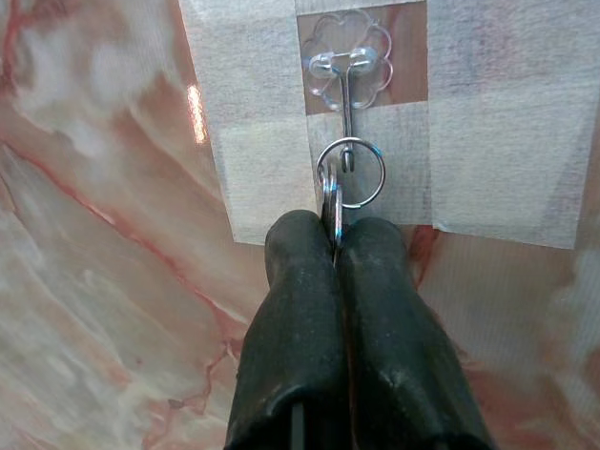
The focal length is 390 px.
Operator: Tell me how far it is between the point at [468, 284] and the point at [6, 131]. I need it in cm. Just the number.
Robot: 17.2
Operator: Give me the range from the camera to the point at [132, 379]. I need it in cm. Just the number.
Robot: 21.1
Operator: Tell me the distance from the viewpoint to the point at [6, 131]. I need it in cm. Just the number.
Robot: 14.9
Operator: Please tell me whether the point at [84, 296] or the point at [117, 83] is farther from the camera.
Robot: point at [84, 296]
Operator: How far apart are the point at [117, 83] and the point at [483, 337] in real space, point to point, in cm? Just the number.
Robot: 13.0
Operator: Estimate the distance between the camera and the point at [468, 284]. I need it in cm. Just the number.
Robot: 10.3
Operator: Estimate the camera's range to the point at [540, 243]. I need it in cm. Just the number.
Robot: 9.0
